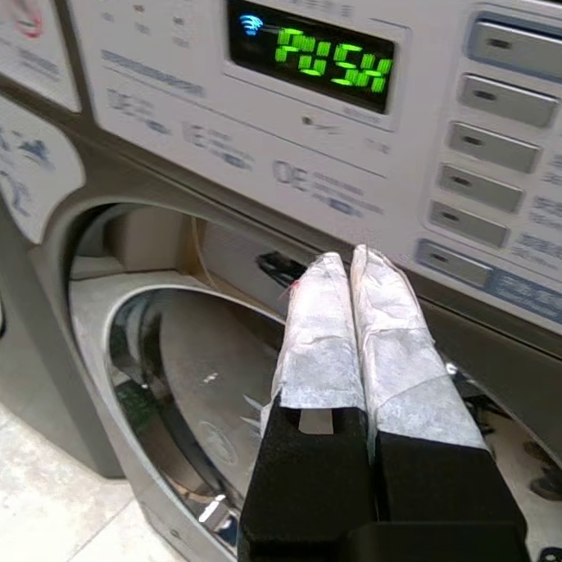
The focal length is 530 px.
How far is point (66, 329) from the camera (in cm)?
56.9
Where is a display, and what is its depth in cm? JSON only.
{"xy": [325, 58], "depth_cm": 18.4}
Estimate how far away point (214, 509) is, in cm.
63.6
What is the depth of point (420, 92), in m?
0.173
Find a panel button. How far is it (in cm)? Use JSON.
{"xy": [500, 99], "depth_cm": 16.0}
